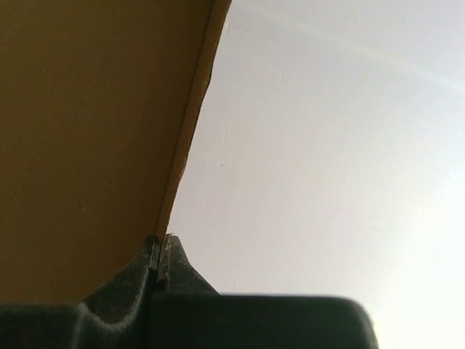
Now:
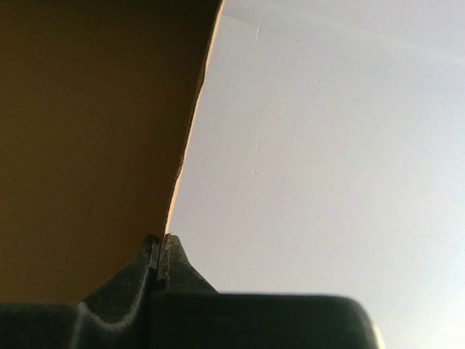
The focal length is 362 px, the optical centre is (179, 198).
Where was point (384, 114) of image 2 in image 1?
[340, 111]
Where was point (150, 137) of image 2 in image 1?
[146, 116]
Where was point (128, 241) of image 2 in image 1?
[120, 221]
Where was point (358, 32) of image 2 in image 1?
[319, 31]
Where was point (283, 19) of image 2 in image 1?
[251, 13]
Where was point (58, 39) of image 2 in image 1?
[50, 10]
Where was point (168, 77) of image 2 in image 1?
[164, 57]
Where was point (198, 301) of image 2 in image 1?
on the gripper
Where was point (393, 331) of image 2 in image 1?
hidden
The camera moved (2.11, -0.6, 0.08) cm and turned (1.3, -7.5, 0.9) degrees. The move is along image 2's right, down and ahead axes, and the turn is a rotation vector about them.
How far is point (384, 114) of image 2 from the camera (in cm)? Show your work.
Match in image 1: (340, 111)
Lens distortion: small
Without the rotation = (340, 111) rotated by (-1.3, 7.5, -0.9) degrees = (398, 111)
Parallax in x = 398 - 384 = 14 px
Pixels from centre = 398 - 179 = 219 px
Depth = (focal length × move right - pixels from centre × move ahead) / parallax = (362 × 2.11 - 219 × 0.08) / 14 = (763.82 - 17.52) / 14 = 746.3 / 14 = 53.3 cm
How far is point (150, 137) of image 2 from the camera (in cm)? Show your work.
Match in image 1: (146, 116)
Lens distortion: small
Without the rotation = (146, 116) rotated by (-1.3, 7.5, -0.9) degrees = (192, 125)
Parallax in x = 192 - 150 = 42 px
Pixels from centre = 192 - 179 = 13 px
Depth = (focal length × move right - pixels from centre × move ahead) / parallax = (362 × 2.11 - 13 × 0.08) / 42 = (763.82 - 1.04) / 42 = 762.78 / 42 = 18.2 cm
